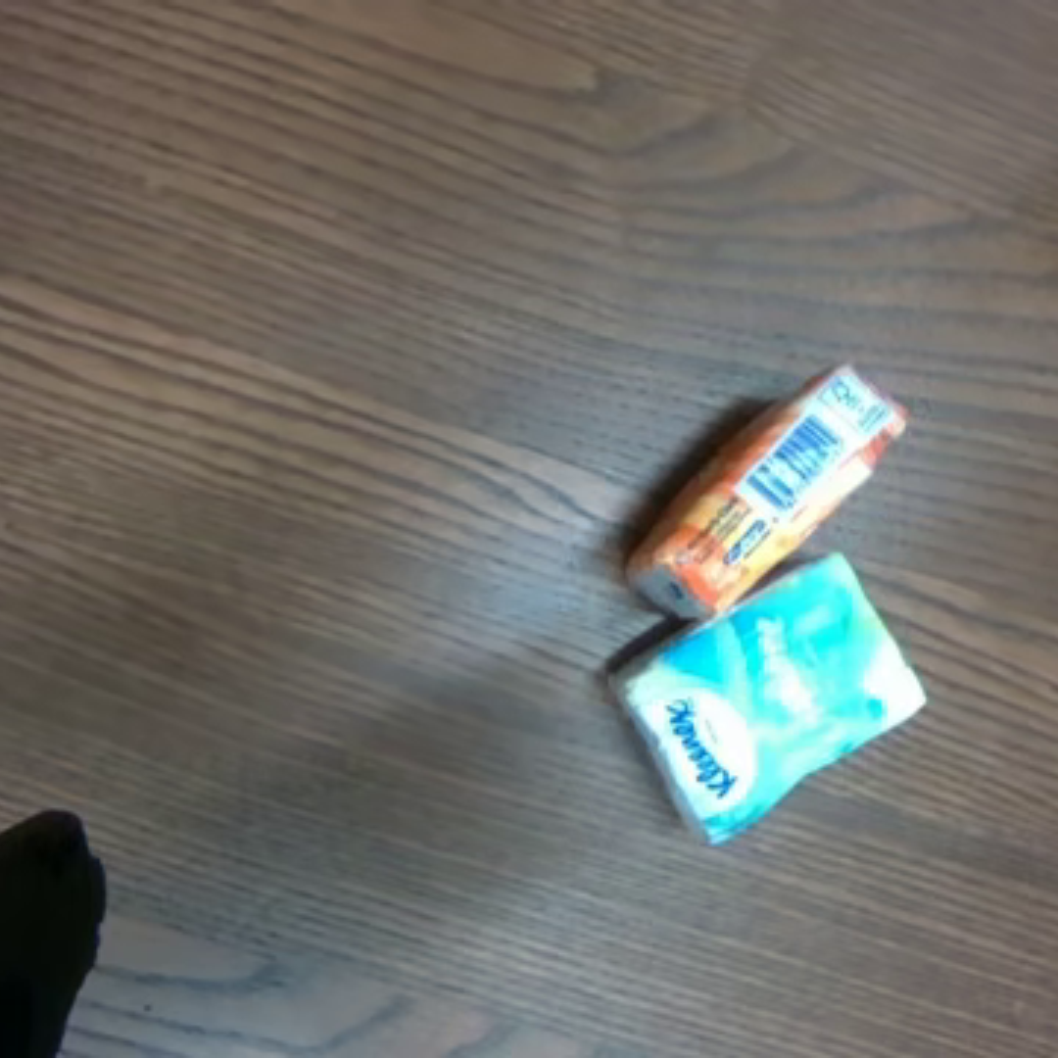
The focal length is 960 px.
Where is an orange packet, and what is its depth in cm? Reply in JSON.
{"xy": [756, 501], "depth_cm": 24.4}
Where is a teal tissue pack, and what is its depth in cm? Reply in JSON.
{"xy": [777, 686], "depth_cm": 26.2}
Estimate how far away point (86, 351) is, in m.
0.28
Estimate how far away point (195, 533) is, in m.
0.28
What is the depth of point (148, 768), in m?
0.27
